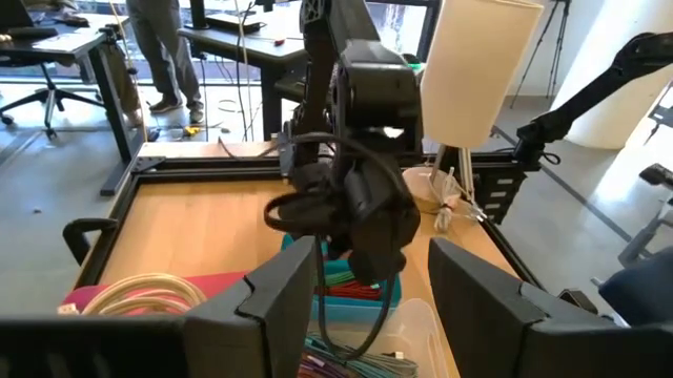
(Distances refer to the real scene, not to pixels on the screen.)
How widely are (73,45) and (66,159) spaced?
957 mm

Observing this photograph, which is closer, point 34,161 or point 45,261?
point 45,261

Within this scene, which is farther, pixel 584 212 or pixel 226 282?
pixel 584 212

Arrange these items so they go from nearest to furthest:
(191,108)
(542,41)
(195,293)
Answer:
(195,293), (191,108), (542,41)

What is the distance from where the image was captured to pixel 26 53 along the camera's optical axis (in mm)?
1518

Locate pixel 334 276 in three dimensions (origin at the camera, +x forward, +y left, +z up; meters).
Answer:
(0.558, 0.008, -0.138)

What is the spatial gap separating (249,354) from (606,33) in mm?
3577

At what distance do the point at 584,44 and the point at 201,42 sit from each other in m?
3.092

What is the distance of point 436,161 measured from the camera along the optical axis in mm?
770

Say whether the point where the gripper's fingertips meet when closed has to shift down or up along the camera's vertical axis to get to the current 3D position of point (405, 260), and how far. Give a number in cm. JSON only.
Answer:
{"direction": "down", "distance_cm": 6.0}

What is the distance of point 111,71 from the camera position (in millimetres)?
1975

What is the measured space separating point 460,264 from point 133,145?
2625 millimetres

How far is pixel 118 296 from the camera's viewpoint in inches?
15.51

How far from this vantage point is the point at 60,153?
2.283 meters

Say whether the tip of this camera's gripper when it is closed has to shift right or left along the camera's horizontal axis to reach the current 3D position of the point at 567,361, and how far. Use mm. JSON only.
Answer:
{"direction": "right", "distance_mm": 23}

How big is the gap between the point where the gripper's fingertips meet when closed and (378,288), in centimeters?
46.1

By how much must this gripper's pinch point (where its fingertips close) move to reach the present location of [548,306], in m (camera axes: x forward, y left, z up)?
(-0.046, -0.029, -0.002)

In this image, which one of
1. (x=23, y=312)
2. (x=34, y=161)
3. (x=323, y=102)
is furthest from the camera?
(x=34, y=161)

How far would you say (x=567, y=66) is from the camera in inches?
129.80

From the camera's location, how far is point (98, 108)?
111.16 inches

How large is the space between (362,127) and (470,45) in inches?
13.99

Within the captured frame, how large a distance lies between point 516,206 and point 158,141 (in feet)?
8.201

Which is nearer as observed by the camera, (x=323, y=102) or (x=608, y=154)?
(x=323, y=102)

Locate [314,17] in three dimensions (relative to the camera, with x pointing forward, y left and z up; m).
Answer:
(0.457, 0.033, 0.237)

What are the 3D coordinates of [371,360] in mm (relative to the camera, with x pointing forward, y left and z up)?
(454, -43, -226)

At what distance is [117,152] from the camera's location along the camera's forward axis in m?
2.343

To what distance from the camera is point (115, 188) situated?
201.1cm
